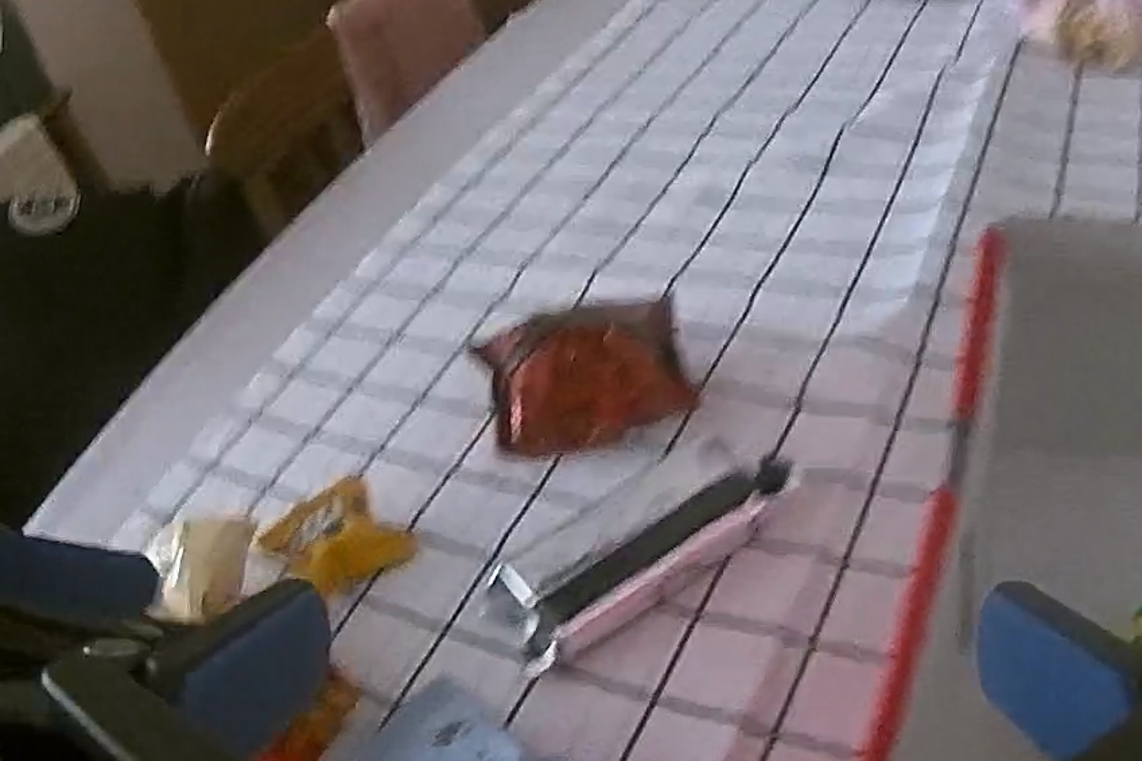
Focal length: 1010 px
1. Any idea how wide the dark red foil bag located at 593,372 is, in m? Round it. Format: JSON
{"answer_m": 0.08}
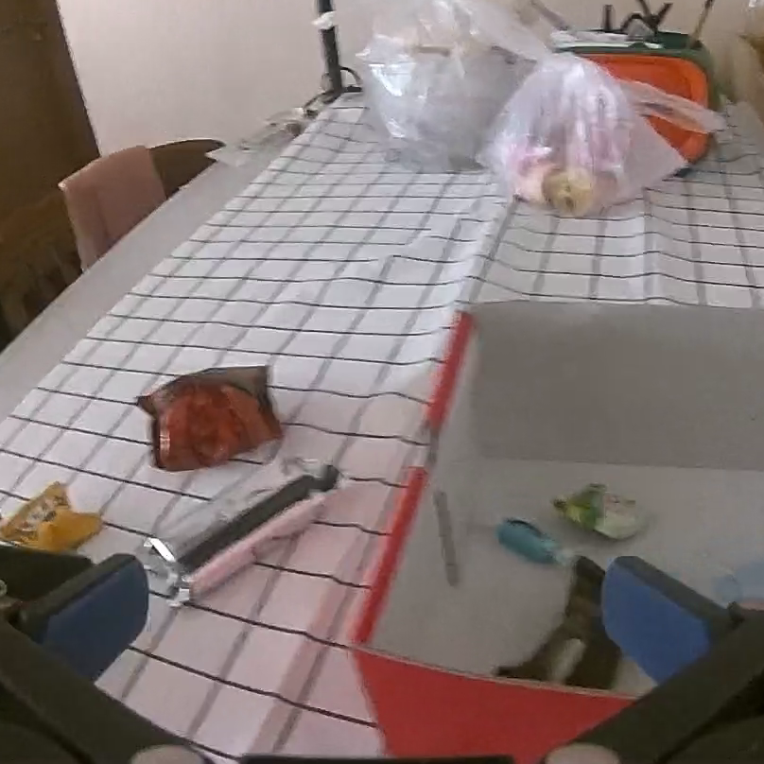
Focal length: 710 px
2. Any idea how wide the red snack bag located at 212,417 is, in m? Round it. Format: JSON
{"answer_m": 0.08}
